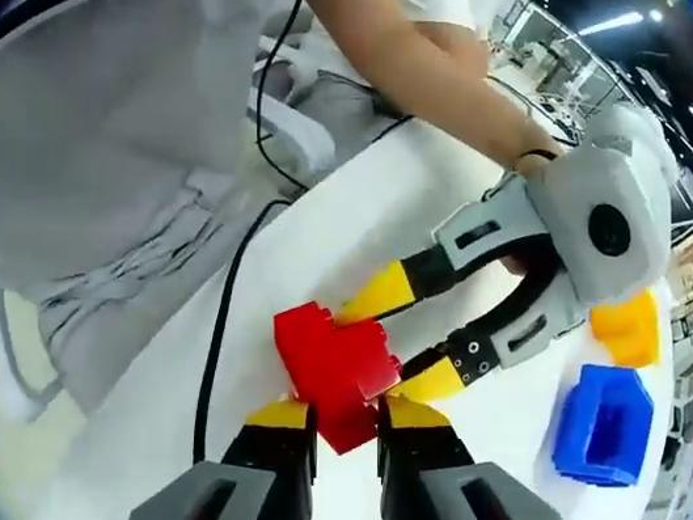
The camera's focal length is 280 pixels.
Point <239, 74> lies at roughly 0.189 meters from the camera.
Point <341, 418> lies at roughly 0.099 meters from the camera.
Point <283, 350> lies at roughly 0.104 meters from the camera.
